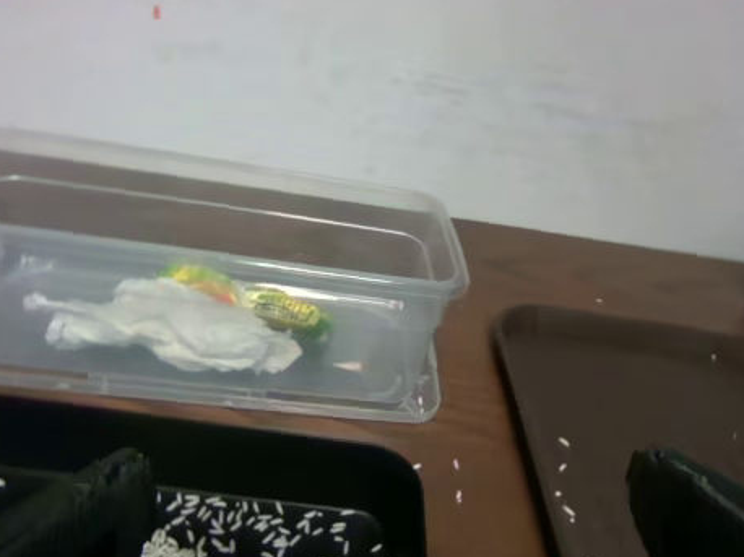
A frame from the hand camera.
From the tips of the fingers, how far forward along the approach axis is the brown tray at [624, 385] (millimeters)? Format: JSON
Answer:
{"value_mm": 257}
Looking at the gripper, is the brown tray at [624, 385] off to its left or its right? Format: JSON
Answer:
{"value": "right"}
